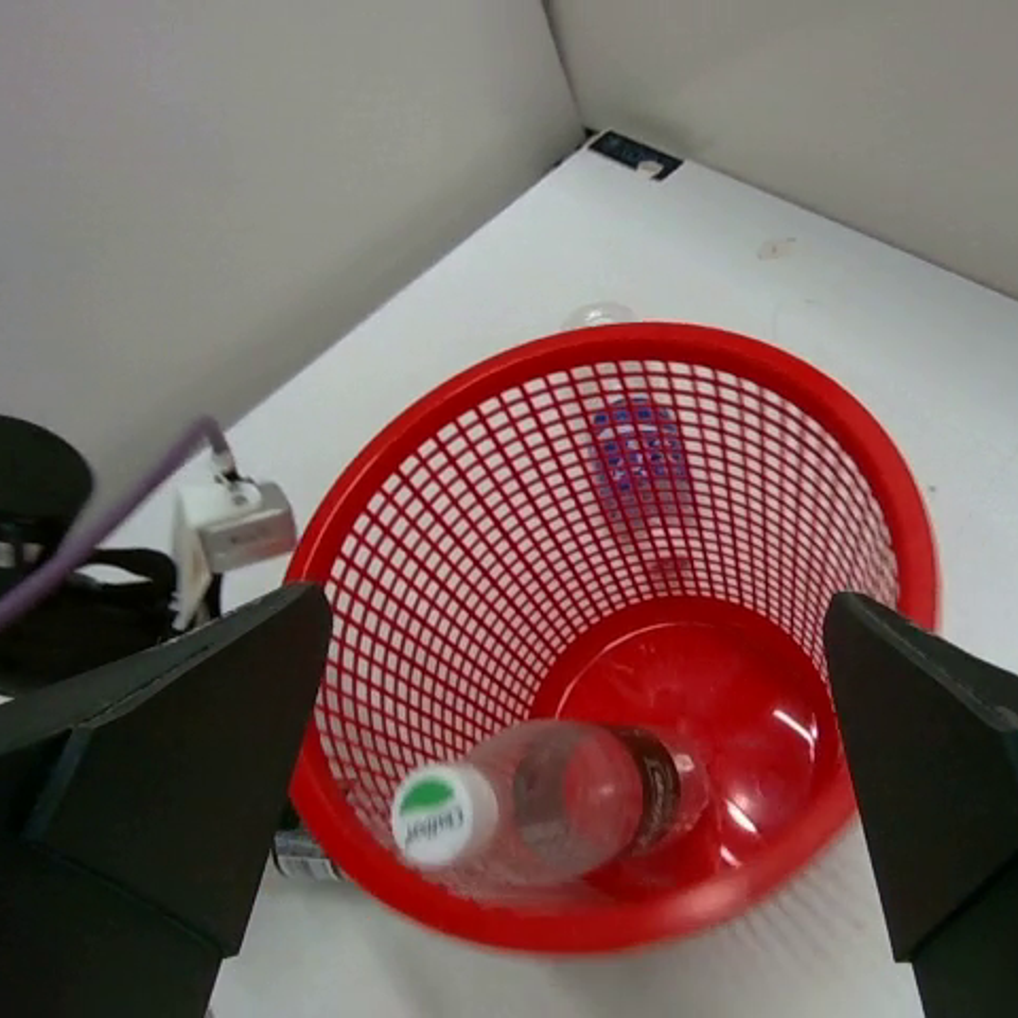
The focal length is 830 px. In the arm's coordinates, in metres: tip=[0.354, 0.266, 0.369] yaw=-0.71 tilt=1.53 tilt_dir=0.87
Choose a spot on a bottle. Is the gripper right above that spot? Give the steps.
Bottle: pixel (550, 800)
Going straight down, the gripper lands at: (773, 947)
Error right in the image ≈ -0.058 m
Error up in the image ≈ 0.020 m
Image right, in the arm's axes = (cos(yaw), sin(yaw)) = (cos(-0.71), sin(-0.71)) = (0.758, -0.652)
Image up, in the arm's axes = (-sin(yaw), cos(yaw)) = (0.652, 0.758)
Move = error right × image right + error up × image up = -0.058 × (0.758, -0.652) + 0.020 × (0.652, 0.758) = (-0.031, 0.053) m
New position = tip + move = (0.354, 0.266) + (-0.031, 0.053) = (0.323, 0.319) m
Length of the move = √((-0.031)² + 0.053²) = 0.061 m
Lined up (within 0.02 m)? 0.061 ≥ 0.02, so no
